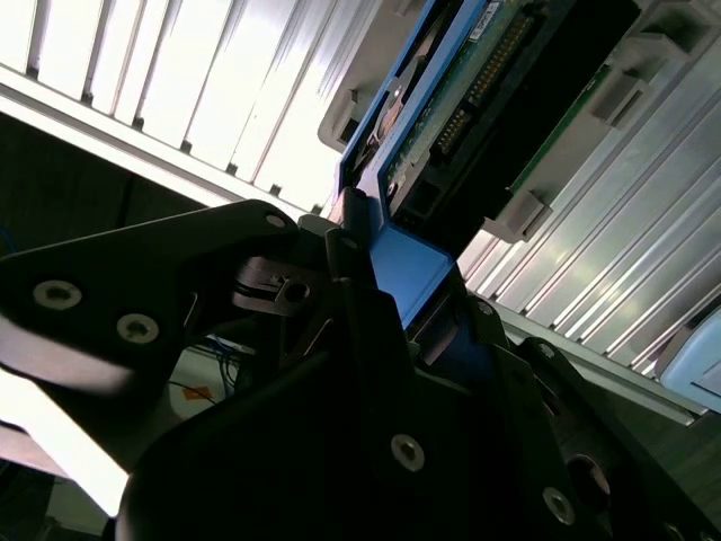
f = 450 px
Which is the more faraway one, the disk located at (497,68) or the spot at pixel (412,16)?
spot at pixel (412,16)
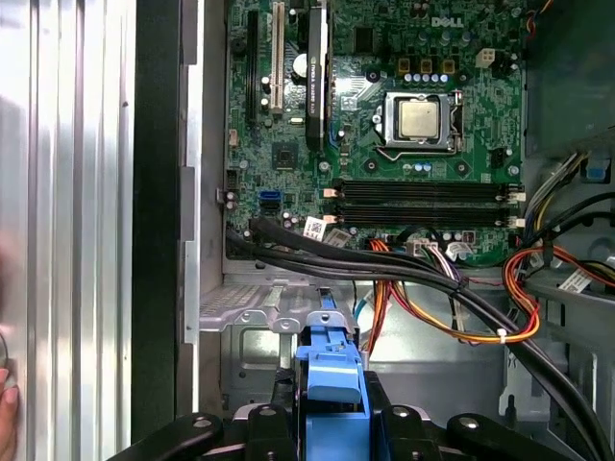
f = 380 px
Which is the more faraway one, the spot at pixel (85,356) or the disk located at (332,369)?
spot at pixel (85,356)
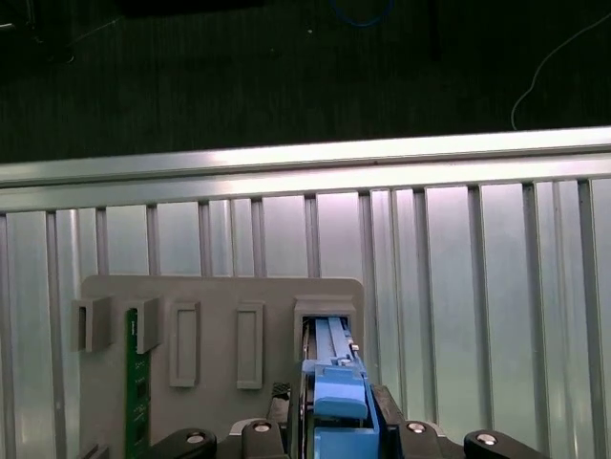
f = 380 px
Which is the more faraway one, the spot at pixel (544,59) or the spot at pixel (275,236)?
spot at pixel (544,59)
